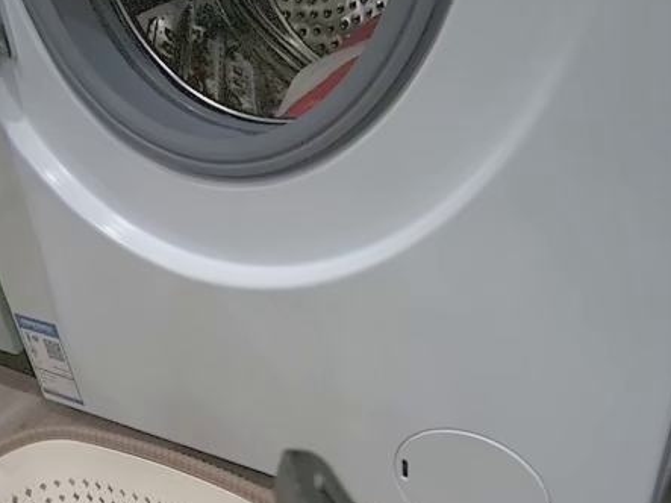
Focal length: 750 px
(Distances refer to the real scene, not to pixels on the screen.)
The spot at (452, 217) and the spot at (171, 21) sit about 424 millimeters from each other.
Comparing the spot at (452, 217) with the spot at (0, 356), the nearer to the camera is the spot at (452, 217).
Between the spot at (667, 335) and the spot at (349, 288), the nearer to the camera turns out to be the spot at (667, 335).
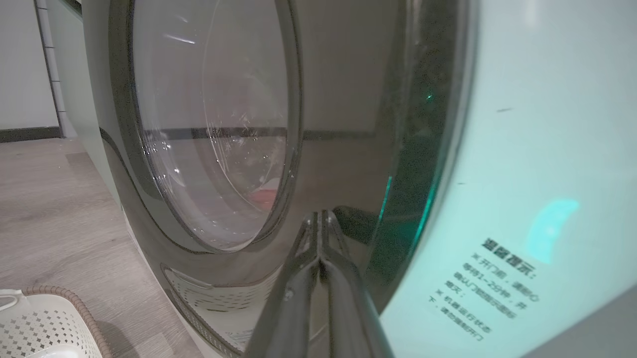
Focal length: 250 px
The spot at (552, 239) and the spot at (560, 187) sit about 20 millimeters from each other.
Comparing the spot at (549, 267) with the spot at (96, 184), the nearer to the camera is the spot at (549, 267).
